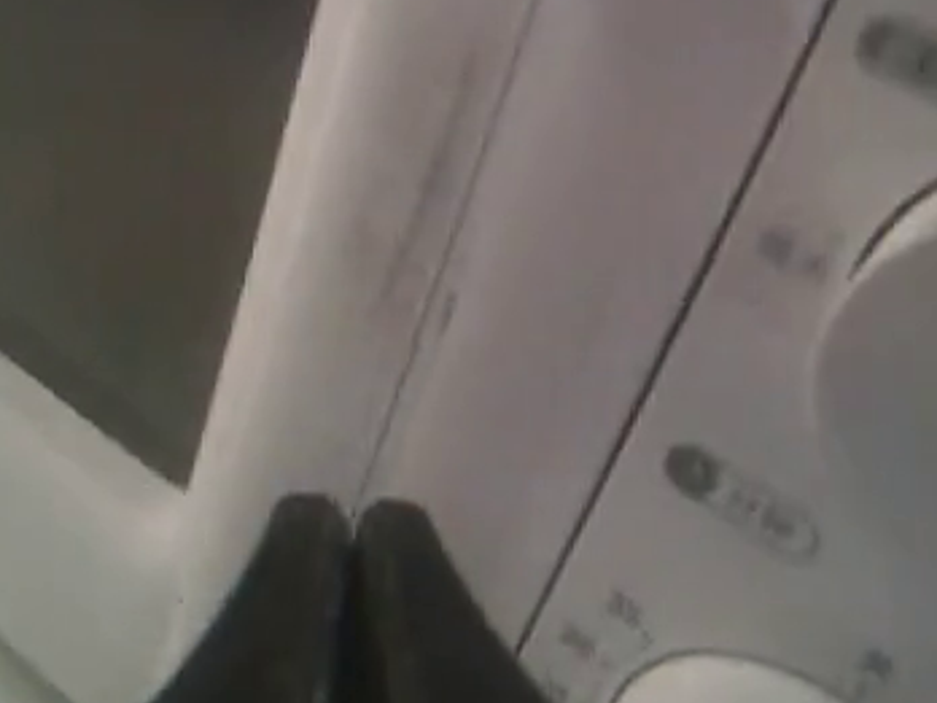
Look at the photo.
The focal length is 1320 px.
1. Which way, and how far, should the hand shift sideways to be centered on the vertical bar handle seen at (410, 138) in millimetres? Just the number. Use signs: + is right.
+8
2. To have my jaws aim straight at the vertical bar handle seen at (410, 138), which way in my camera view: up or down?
up
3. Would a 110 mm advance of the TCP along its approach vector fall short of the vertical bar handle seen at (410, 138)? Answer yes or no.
no
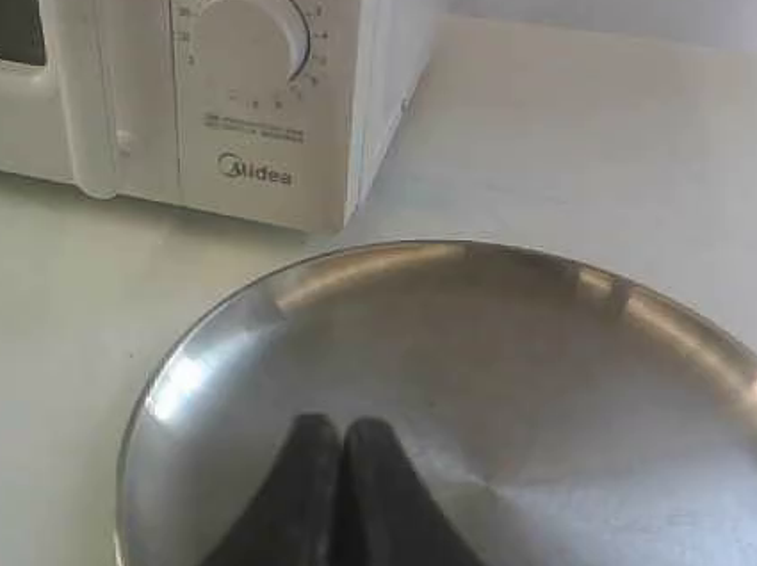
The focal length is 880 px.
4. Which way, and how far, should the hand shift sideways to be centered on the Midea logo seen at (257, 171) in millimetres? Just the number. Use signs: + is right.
-36
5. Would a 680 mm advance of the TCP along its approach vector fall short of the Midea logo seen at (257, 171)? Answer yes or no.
no
